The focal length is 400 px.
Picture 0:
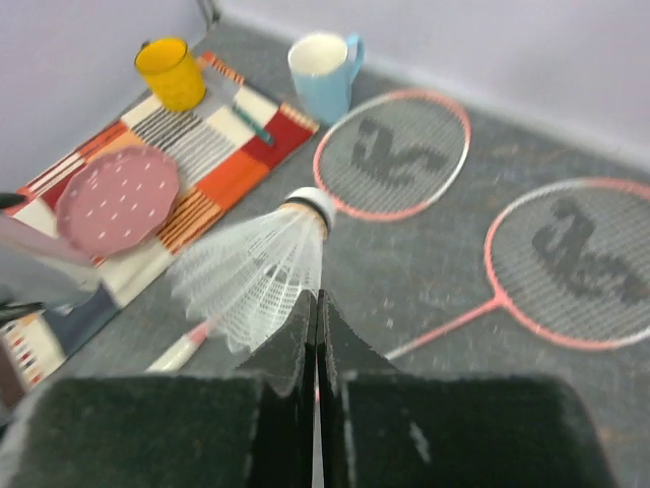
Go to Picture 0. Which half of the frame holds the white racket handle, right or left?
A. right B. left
B.
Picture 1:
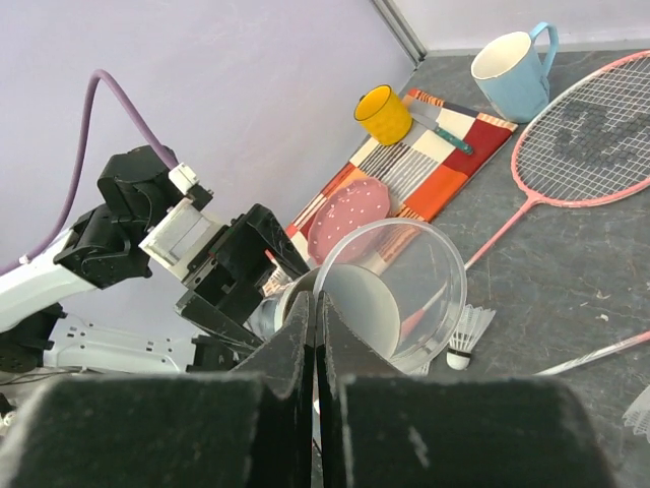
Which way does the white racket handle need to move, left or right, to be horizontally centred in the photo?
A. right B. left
B.
